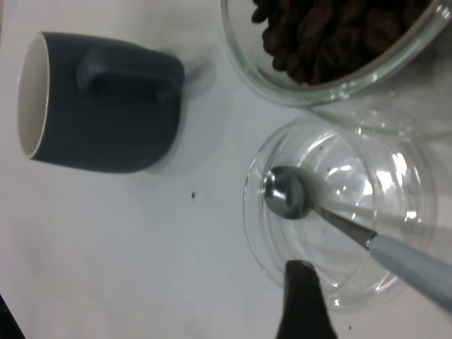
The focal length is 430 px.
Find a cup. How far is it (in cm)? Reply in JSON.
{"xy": [99, 98], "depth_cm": 25.4}
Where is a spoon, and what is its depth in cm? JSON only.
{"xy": [292, 190], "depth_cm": 20.5}
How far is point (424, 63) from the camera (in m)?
0.164
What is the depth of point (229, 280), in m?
0.250
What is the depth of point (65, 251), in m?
0.468
